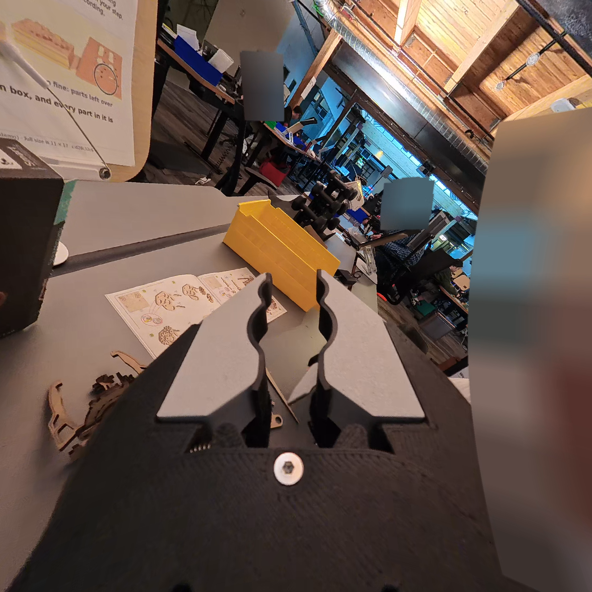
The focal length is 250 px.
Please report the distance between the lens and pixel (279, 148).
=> 4.426 metres
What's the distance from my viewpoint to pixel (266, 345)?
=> 0.443 metres
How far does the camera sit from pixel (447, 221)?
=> 1.736 metres
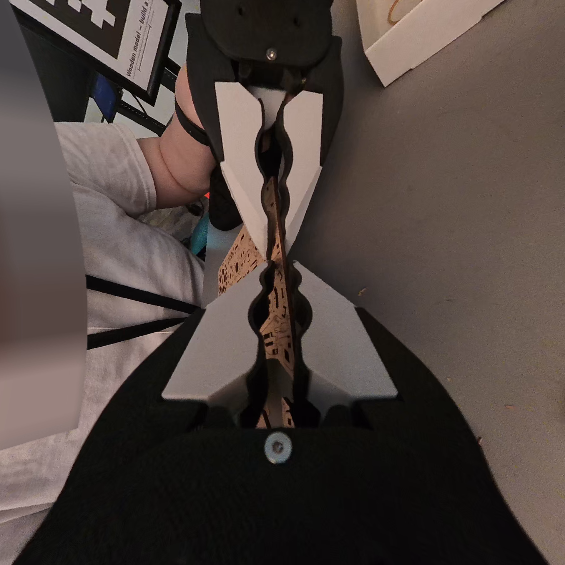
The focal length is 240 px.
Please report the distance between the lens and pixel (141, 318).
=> 0.297 metres
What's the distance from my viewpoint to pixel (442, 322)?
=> 0.131 metres
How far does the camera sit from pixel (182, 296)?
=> 0.348 metres
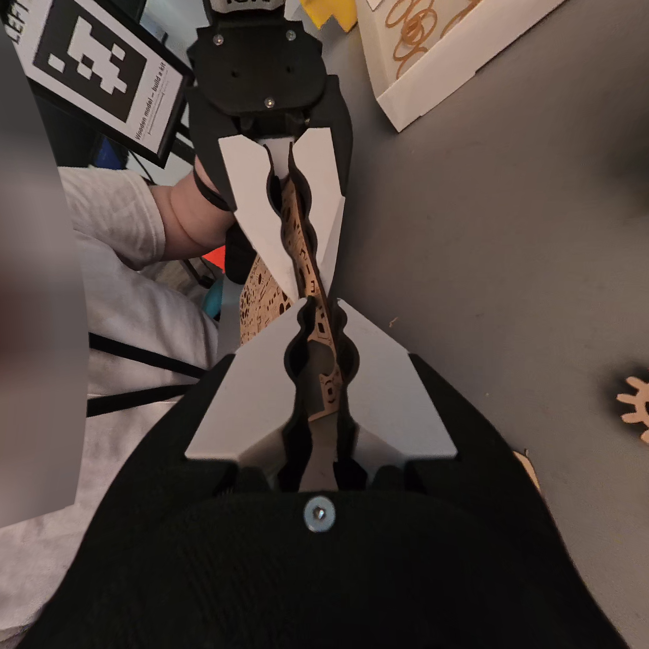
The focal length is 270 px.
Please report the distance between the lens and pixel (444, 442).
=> 0.066 metres
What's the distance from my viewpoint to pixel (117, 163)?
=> 1.321 metres
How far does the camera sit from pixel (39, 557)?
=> 0.196 metres
